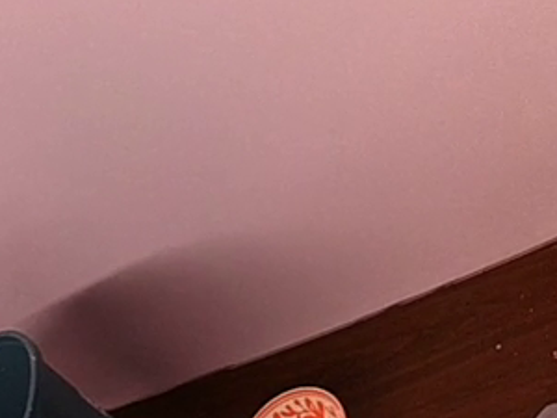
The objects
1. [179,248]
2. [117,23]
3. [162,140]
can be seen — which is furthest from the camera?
[179,248]

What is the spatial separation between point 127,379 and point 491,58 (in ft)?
1.950

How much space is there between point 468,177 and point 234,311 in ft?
0.978

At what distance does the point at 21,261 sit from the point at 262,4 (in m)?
0.398

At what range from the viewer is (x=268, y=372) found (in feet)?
2.321

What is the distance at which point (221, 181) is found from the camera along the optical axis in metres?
0.593

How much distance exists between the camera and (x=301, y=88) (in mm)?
531

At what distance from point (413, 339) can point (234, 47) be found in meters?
0.337

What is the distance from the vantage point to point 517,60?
1.653 ft

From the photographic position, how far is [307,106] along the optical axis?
543mm

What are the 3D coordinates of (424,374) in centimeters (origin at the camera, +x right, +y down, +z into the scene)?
(14.2, 15.8, 58.6)

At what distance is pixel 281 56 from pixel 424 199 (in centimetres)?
19.9

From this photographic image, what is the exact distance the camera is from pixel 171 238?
641mm

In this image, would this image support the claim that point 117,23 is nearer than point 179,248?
Yes

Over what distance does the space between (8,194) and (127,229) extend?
0.131 metres

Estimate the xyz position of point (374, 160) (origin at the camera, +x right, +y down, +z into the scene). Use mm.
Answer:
(87, -44, 573)

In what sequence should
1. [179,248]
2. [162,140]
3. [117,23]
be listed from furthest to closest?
[179,248] → [162,140] → [117,23]

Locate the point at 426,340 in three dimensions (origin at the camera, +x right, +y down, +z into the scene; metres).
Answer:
(0.149, 0.131, 0.614)

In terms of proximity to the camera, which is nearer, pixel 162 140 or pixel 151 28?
pixel 151 28

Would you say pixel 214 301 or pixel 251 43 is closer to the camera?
pixel 251 43

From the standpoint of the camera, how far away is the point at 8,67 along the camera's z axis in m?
0.523

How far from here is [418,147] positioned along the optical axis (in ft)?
1.848

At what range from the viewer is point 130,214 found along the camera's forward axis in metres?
0.623
